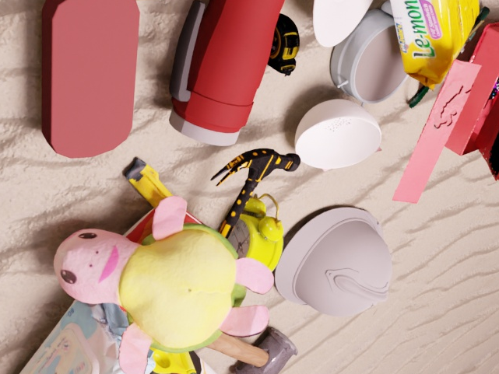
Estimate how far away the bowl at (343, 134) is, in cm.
94.0
